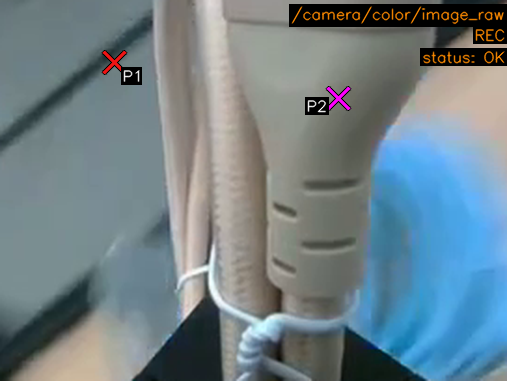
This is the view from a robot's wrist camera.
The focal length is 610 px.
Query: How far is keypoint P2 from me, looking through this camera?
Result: 5.8 centimetres
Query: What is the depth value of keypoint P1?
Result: 178.0 centimetres
